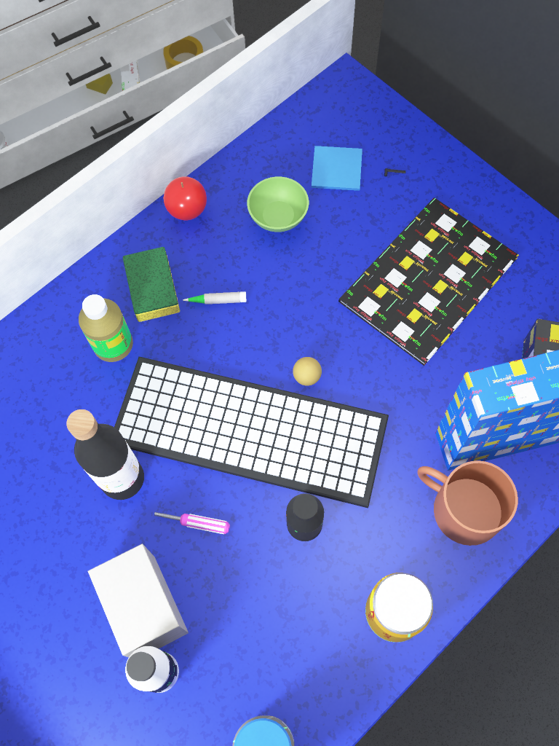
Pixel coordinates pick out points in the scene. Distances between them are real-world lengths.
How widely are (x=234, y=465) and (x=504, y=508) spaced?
13.97 inches

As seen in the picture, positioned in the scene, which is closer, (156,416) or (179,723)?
(179,723)

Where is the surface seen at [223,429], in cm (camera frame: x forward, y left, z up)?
(111.7, 7.5, -7.6)

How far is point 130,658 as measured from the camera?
89.5 cm

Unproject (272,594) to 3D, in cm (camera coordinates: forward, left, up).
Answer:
(105.1, 0.9, -28.0)

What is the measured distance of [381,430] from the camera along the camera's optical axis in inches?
43.93

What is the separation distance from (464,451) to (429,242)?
0.351 meters

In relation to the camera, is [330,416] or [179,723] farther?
[330,416]

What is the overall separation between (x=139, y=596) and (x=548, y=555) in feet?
3.507

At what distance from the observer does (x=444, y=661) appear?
166.2 cm

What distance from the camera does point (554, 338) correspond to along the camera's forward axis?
1099mm

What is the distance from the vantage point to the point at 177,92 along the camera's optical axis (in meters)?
2.159

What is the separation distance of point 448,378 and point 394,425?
0.341 feet

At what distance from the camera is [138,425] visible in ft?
3.680

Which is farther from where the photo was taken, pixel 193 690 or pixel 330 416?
pixel 330 416

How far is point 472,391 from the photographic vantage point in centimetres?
91.7

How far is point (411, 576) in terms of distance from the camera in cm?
96.3
